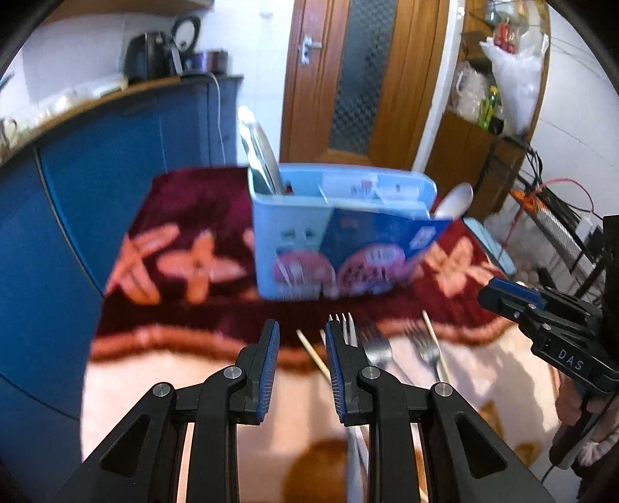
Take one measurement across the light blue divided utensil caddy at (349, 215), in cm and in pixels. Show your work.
Physical size ≈ 12.8 cm
Edge pixels: (347, 166), (354, 295)
Apparent size = √((354 − 347)² + (295 − 166)²) = 129 px
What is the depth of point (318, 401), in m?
0.165
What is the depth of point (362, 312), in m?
0.231
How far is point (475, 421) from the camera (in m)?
0.047
